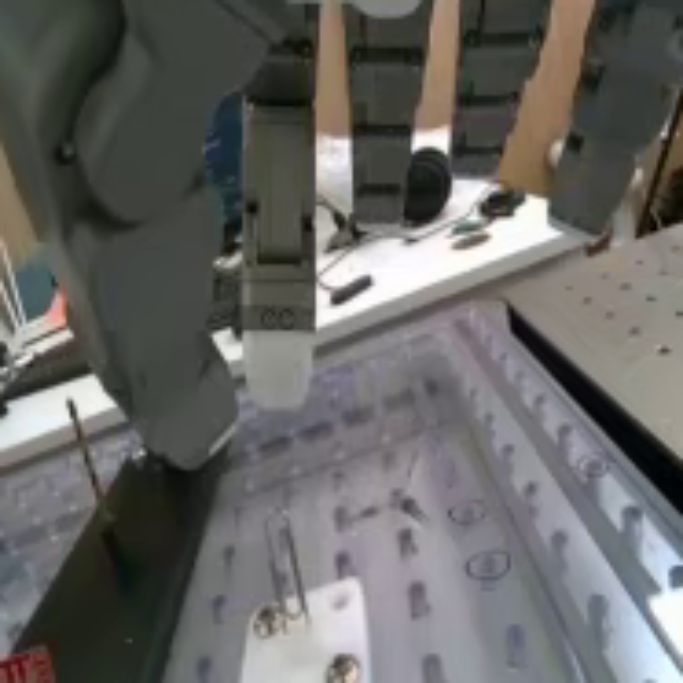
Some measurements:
Where in the image can you see a white mount?
Answer:
[306, 670]
If I'm looking through this camera, how far away is the surface at [299, 420]? A rough figure will do.
Answer:
0.30 m.
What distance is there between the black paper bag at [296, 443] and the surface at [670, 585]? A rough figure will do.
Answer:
Black paper bag not found.
